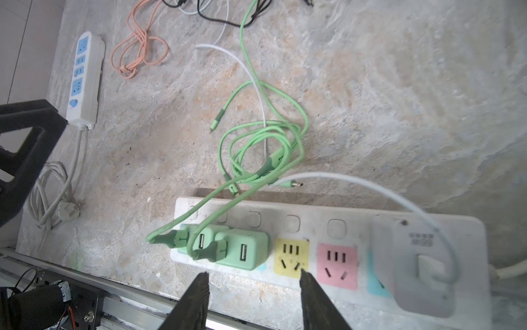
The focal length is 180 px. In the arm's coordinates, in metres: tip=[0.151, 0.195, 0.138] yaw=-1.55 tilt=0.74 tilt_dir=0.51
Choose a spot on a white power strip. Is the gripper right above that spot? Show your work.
White power strip: pixel (291, 223)
Where the gripper would land: (291, 247)
Error right in the picture ~ 0.001 m
Error up in the picture ~ 0.022 m
Picture right, in the arm's axes = (cos(yaw), sin(yaw)) = (cos(-1.55), sin(-1.55)) = (0.021, -1.000)
Picture up, in the arm's axes = (-sin(yaw), cos(yaw)) = (1.000, 0.021)
Move = error right * picture right + error up * picture up = 0.001 * (0.021, -1.000) + 0.022 * (1.000, 0.021) = (0.022, -0.001) m
Target = tip + move = (0.151, 0.195) + (0.022, -0.001) = (0.173, 0.194) m
Length of the move = sqrt(0.022**2 + (-0.001)**2) = 0.022 m
Lined up (within 0.02 m)? 0.022 >= 0.02, so no
